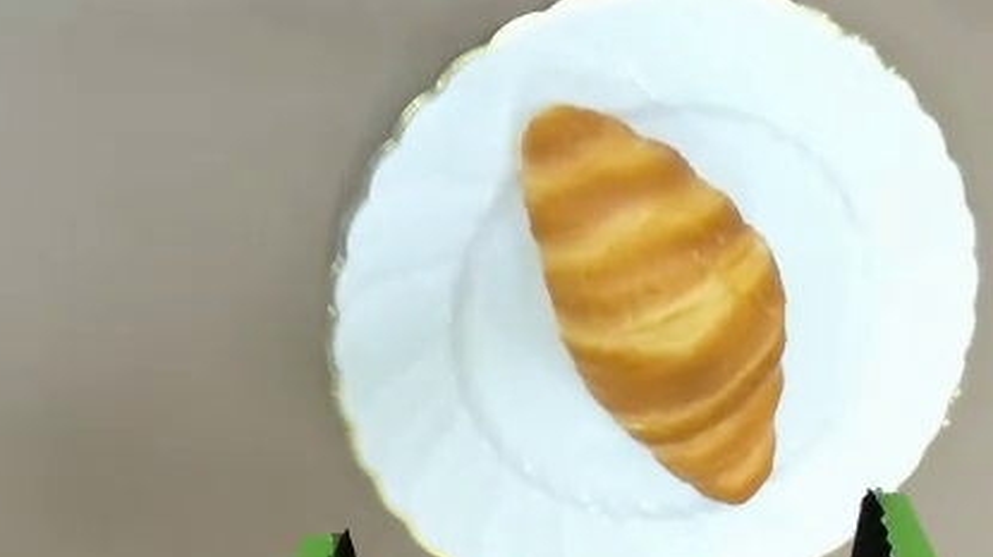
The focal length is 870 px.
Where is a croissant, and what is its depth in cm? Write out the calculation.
Location: (666, 290)
Edge pixels: (560, 331), (775, 266)
Apparent size = √((775 - 560)² + (331 - 266)²) = 225 px
True size ≈ 6.7 cm
Distance = focal length × true size / apparent size = 870 × 6.7 / 225 = 25.9 cm
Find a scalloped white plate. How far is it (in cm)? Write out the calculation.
Location: (484, 445)
Edge pixels: (418, 540), (882, 60)
Apparent size = √((882 - 418)² + (540 - 60)²) = 668 px
True size ≈ 22.4 cm
Distance = focal length × true size / apparent size = 870 × 22.4 / 668 = 29.2 cm
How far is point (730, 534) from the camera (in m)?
0.310
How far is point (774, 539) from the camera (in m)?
0.312
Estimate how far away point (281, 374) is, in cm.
28.2
